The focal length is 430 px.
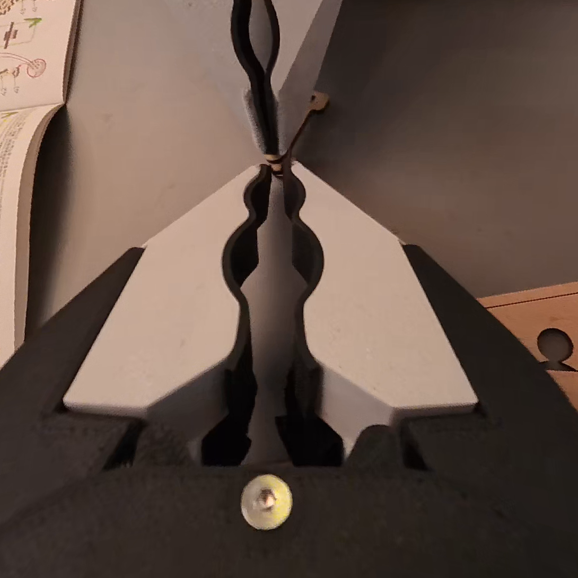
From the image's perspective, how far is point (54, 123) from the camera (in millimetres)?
178

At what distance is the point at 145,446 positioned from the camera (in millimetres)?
64

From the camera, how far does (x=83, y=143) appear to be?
0.569ft

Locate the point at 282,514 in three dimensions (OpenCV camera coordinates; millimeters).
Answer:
(-1, 25, 57)

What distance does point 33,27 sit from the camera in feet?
0.602

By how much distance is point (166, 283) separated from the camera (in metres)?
0.087

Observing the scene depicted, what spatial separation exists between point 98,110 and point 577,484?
0.195 metres

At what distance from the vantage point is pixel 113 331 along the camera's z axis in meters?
0.079

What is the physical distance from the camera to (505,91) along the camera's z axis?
145 mm

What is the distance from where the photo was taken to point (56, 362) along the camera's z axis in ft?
0.243

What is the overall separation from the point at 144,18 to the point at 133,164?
75mm

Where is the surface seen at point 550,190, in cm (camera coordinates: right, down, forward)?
(8.6, -3.5, 14.0)

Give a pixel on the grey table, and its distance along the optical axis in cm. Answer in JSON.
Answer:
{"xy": [487, 136], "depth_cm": 14.5}
